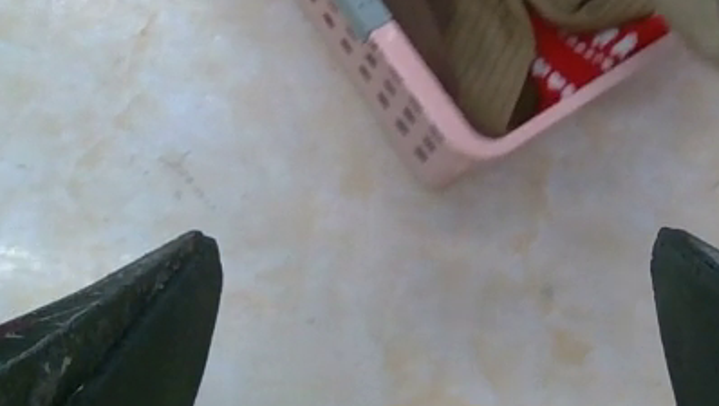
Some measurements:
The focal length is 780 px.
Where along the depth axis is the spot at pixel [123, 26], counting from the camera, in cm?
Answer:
It's about 35.7 cm away.
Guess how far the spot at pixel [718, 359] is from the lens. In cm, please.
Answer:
It's 11.2 cm away.
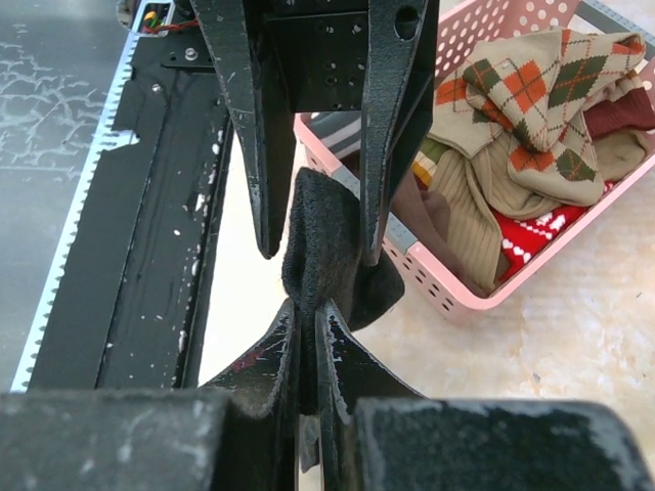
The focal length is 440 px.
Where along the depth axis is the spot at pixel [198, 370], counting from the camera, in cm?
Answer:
It's about 34.8 cm away.
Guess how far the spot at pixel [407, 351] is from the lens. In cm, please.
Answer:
It's 35.2 cm away.
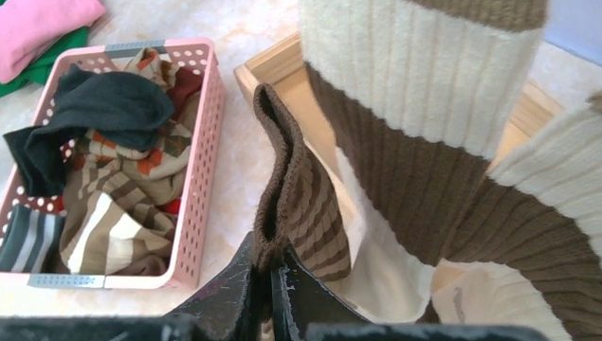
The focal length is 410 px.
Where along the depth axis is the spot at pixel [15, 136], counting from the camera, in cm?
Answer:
It's about 42.7 cm away.
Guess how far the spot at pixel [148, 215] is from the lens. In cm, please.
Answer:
It's 40.0 cm away.
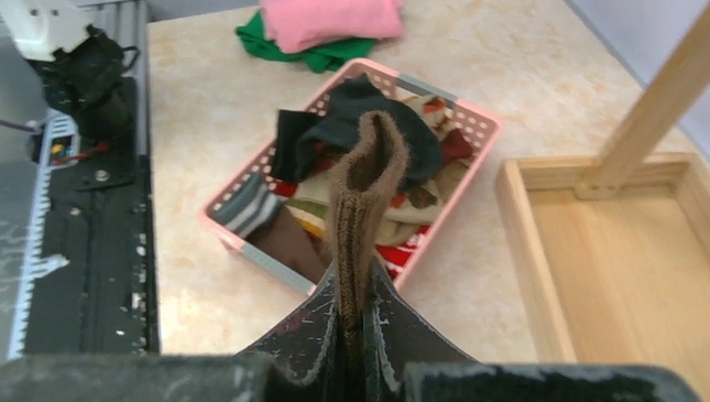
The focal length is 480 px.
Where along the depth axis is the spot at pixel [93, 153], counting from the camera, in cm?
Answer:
It's about 61.8 cm away.
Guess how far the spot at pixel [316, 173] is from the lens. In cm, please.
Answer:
It's 53.5 cm away.
